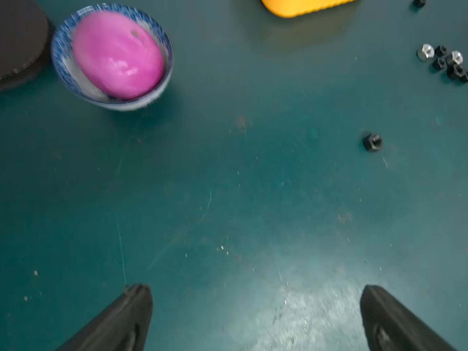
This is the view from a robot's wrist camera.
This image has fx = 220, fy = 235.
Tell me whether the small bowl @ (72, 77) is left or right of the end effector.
left

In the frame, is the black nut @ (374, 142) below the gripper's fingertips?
no

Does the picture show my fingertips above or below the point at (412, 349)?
above

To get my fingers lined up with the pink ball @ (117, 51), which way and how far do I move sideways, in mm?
left by 132 millimeters

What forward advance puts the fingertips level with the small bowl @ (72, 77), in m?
0.186 meters

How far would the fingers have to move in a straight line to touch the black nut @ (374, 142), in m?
0.310 meters

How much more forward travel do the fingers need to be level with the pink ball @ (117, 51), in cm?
17.6 centimeters

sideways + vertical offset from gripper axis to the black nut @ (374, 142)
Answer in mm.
right by 175 millimeters, down by 27 millimeters

